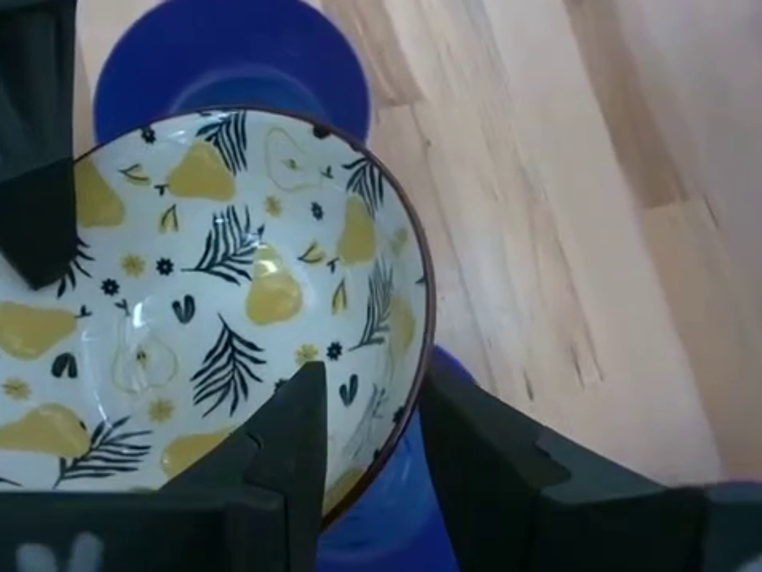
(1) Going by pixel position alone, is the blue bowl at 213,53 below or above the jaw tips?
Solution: Above.
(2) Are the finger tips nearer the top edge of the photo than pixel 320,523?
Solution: Yes.
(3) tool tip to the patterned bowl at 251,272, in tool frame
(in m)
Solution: Left 0.031 m; up 0.009 m; forward 0.044 m.
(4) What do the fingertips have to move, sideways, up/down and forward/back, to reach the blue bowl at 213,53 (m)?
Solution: Left 0.065 m; up 0.076 m; forward 0.186 m.
